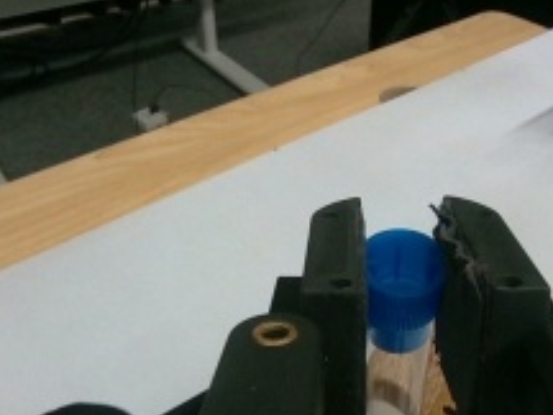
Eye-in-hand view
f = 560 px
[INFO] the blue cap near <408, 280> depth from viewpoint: 3 inches
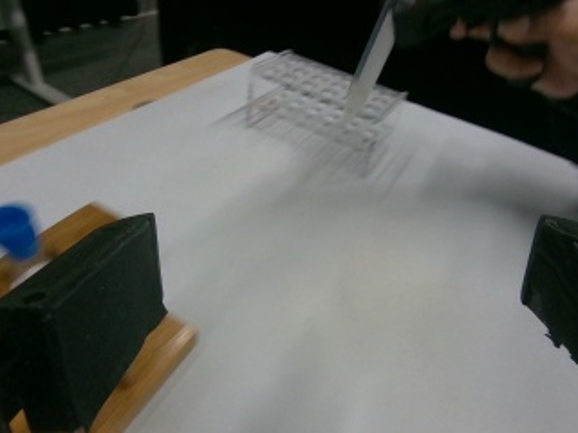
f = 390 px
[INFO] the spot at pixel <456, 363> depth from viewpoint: 10 inches
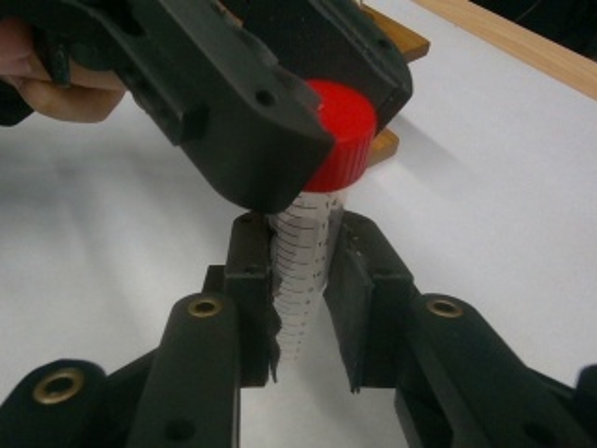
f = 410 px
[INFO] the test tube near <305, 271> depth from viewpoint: 4 inches
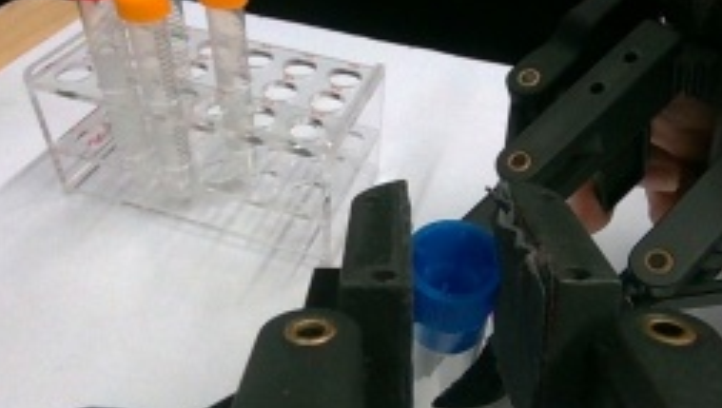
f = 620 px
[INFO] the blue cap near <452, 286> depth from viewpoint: 4 inches
